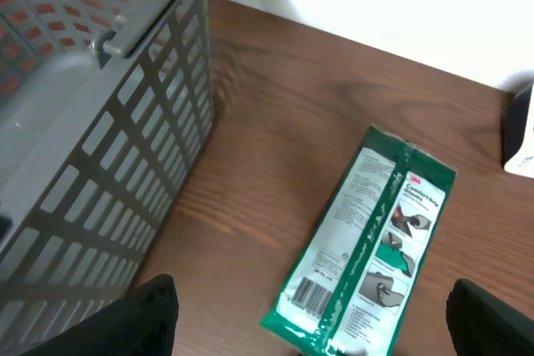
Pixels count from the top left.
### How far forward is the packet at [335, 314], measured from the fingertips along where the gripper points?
About 190 millimetres, forward only.

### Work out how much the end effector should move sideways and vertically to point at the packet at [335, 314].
Go 22 millimetres right and 220 millimetres down.

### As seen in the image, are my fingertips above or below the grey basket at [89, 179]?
The fingertips appear below the grey basket at [89, 179] in the image.

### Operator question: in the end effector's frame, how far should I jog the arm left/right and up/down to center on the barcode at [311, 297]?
It's 4 millimetres left and 205 millimetres down in the gripper's frame.

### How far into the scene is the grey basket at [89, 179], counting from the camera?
The depth is 200 millimetres.

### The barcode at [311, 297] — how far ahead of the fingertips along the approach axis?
202 millimetres along the approach axis.

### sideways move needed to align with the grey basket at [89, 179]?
Maybe 134 millimetres left.

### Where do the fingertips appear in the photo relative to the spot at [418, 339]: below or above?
In the photo, the fingertips are above the spot at [418, 339].

